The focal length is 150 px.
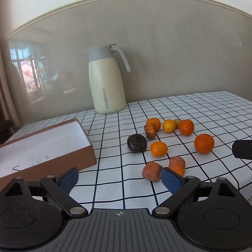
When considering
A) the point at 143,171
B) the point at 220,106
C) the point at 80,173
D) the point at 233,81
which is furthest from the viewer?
the point at 233,81

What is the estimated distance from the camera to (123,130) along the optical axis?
419 mm

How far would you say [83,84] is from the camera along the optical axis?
2.146ft

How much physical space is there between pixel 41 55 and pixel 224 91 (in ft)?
3.249

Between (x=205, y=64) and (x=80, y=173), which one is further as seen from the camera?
(x=205, y=64)

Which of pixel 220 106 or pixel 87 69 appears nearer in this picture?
pixel 220 106

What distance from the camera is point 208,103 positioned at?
0.525 metres

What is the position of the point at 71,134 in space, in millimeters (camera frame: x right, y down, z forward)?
(-172, 25, 440)

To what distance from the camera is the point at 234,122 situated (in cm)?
35.2

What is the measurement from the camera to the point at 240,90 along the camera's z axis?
68.9cm

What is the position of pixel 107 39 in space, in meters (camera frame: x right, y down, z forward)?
(-0.081, -0.397, 0.581)

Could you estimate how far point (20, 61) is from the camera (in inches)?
22.48

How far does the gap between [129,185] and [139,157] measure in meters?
0.079

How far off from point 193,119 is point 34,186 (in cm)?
43.5

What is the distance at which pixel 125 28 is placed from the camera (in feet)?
1.851

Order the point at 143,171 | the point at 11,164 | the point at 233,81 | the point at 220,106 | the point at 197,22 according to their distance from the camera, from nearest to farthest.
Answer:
the point at 143,171
the point at 11,164
the point at 220,106
the point at 197,22
the point at 233,81

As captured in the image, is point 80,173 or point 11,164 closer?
point 80,173

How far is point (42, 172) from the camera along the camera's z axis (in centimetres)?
23.6

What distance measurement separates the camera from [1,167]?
0.301 meters

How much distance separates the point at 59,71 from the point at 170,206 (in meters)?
0.724

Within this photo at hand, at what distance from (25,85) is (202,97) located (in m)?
0.900

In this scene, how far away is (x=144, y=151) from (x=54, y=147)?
25.1 centimetres

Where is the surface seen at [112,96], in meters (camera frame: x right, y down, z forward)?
(-0.051, -0.112, 0.545)
